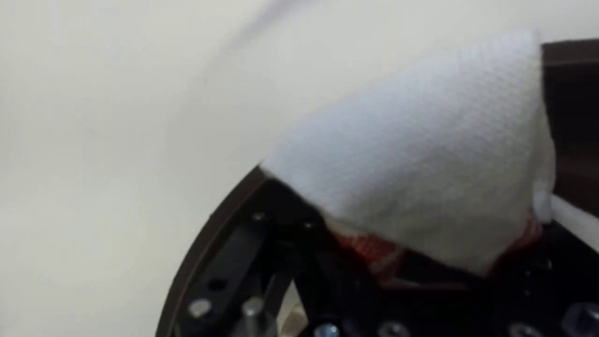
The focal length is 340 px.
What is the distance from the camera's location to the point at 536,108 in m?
0.102

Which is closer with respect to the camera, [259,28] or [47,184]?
[259,28]

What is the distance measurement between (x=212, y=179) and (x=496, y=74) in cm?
15.1

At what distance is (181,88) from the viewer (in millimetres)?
200

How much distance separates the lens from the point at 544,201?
0.387 feet

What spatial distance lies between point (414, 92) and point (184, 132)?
14.1cm

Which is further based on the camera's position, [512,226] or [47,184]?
[47,184]

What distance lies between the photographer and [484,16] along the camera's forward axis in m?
0.154

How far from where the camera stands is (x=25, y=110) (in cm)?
23.4

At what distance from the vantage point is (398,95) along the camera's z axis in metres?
0.110

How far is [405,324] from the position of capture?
0.077m

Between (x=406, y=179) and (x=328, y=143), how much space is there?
28 millimetres

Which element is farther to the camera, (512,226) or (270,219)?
(270,219)

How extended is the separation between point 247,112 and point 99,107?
102 millimetres

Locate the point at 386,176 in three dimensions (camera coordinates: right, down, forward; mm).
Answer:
(28, 2, 109)

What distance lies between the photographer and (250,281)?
10.6cm

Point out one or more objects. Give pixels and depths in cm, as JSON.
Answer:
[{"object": "cloth", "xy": [421, 140], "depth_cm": 10.6}]

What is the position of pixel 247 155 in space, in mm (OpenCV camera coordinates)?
(-29, -8, 193)
